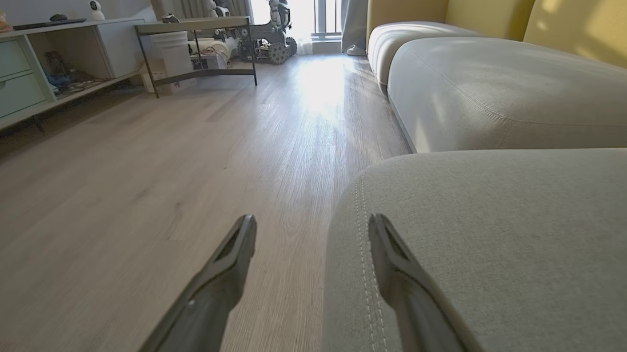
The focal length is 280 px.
what is distance between the surface at [178, 37] and the surface at [270, 304]
(Unit: centimeters) Number only.
Answer: 209
Estimate how far from the lens the surface at [554, 323] is. (Unit: centimeters) Number only.
Answer: 16
What is the depth value of the surface at [592, 173], in centimeters? Number only.
Answer: 28
Determine the additional camera distance of the surface at [270, 304] over the surface at [447, 209]. (Unit: centimeters) Number only.
Answer: 31
Would the surface at [307, 24] be more than 200 cm from the camera in this shot? Write 1 for yes and 0 for no.
Answer: 1
